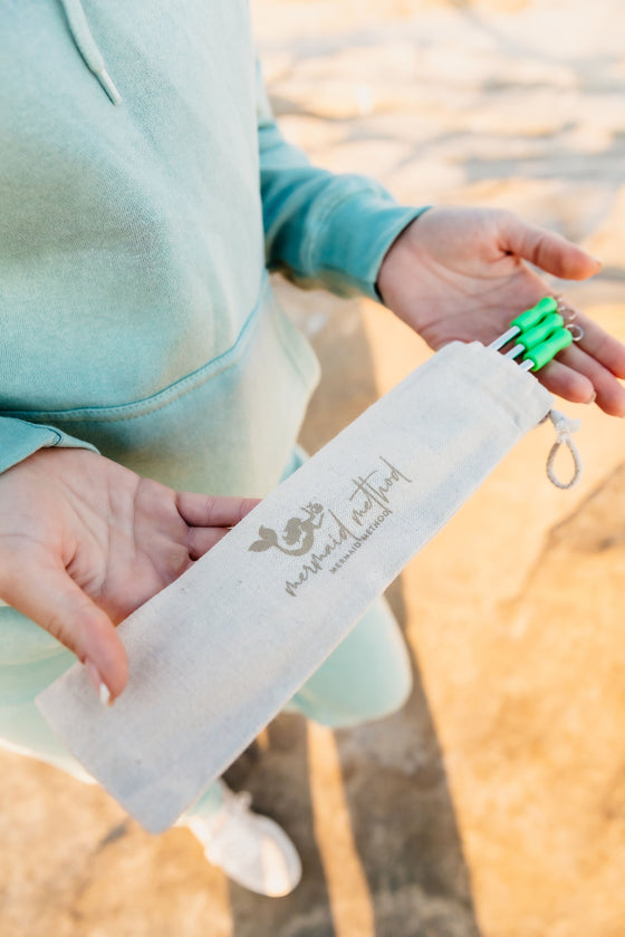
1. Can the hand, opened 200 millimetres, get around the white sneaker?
yes
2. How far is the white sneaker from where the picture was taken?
1191 millimetres
